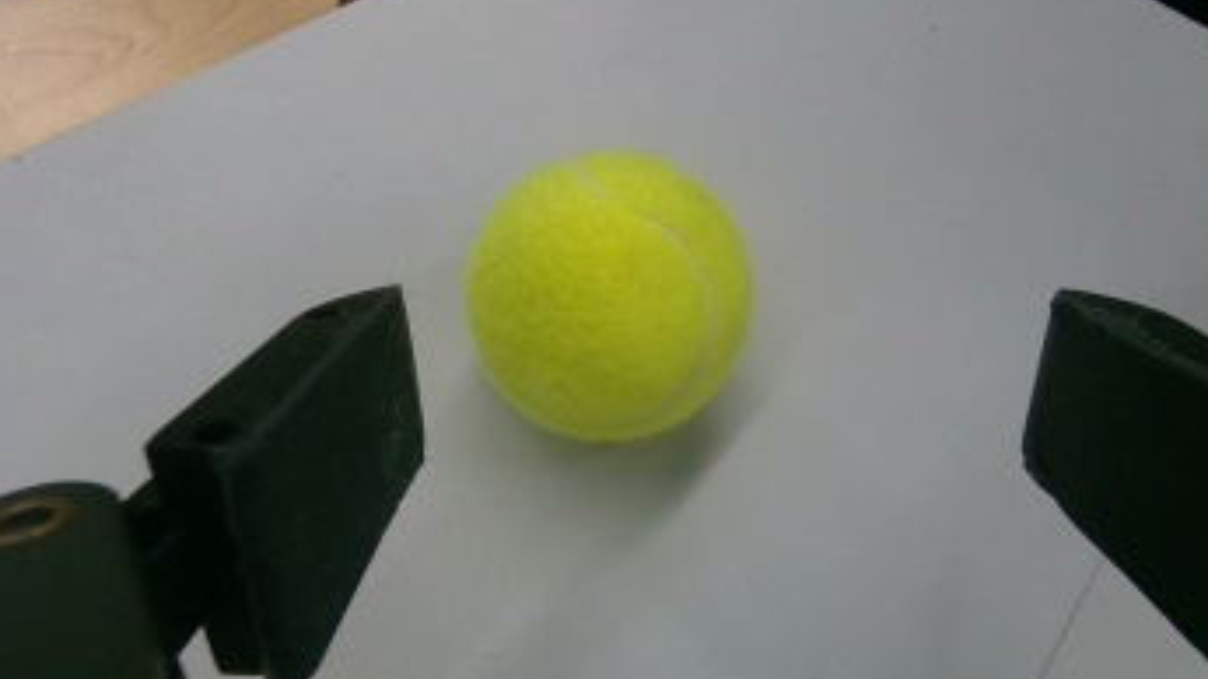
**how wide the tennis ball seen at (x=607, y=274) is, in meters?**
~0.061 m

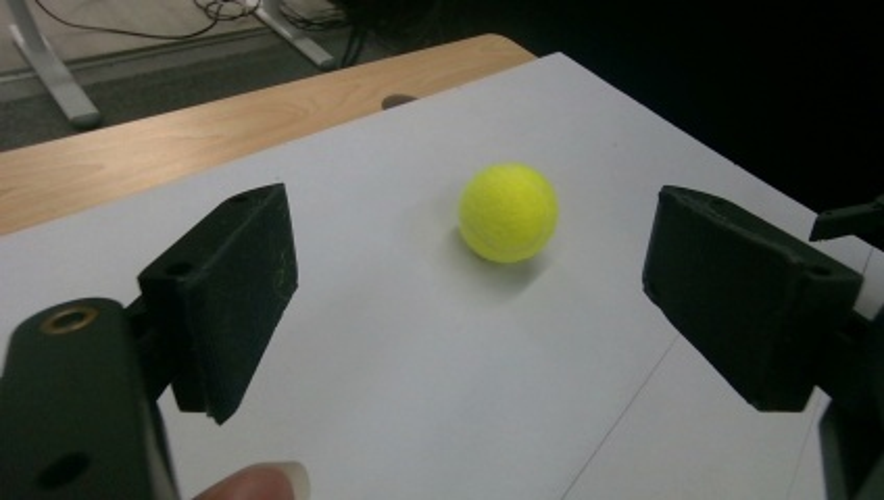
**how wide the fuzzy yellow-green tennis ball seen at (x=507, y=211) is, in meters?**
~0.062 m

